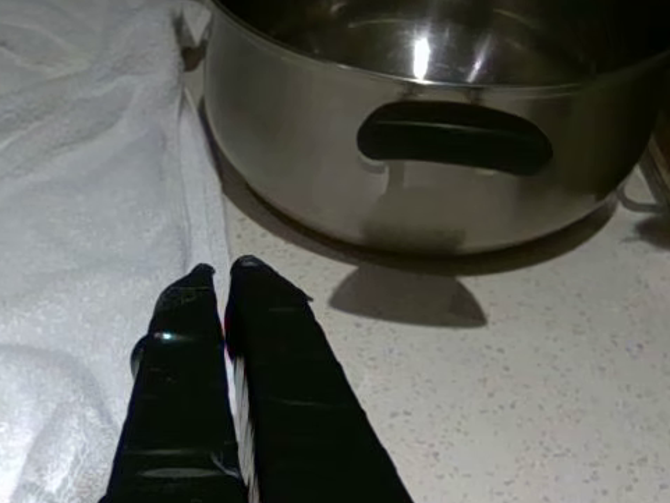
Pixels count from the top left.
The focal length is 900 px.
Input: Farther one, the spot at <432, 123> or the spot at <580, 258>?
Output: the spot at <580, 258>
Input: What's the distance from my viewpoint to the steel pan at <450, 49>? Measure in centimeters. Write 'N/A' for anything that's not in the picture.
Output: 60.1 centimeters
